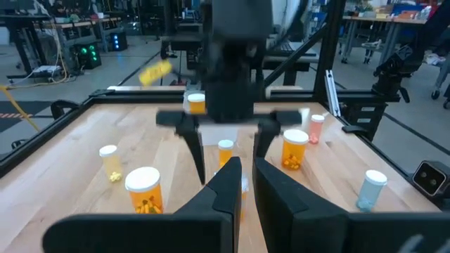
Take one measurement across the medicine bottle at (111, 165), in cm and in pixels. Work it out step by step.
Actual size ≈ 6.5 cm
Endpoints: (106, 145), (115, 181)
Apparent size = √((115 - 106)² + (181 - 145)²) = 37 px
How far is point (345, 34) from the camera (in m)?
4.325
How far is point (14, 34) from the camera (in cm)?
316.1
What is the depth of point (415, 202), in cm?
35.6
